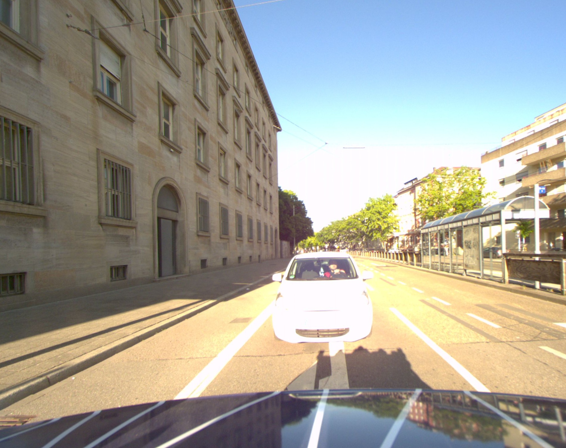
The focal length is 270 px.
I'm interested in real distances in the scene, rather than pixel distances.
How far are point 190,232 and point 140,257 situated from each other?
4131mm

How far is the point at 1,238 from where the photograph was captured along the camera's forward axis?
7.36 meters

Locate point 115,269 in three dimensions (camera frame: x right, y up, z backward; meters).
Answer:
(-5.90, -1.72, -10.83)

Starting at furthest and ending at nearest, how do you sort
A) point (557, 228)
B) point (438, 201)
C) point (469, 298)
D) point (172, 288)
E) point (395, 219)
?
point (395, 219), point (438, 201), point (557, 228), point (172, 288), point (469, 298)

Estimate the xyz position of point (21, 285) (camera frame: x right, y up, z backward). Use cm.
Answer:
(-626, -156, -768)

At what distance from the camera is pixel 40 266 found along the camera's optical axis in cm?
814

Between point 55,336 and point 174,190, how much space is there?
965 cm

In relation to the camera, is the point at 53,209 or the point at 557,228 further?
the point at 557,228

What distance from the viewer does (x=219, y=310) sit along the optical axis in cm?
828

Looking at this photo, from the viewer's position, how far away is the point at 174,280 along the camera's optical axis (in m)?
13.6

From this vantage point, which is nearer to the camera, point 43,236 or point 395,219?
point 43,236

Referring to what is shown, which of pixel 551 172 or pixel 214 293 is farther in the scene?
pixel 551 172

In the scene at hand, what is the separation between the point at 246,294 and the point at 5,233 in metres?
6.56

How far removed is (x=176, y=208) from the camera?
15.1 m

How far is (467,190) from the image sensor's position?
36.3 m

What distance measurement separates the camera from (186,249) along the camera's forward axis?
15189 mm

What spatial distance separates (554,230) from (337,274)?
37.8 metres

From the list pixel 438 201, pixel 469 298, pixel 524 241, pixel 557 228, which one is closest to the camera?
pixel 469 298

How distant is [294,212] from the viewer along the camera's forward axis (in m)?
59.5

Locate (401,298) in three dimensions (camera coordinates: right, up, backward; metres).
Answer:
(3.78, -2.37, -8.05)

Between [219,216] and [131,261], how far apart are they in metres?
8.92

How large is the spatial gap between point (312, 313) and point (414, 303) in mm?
4847

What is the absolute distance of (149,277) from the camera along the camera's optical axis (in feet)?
40.2
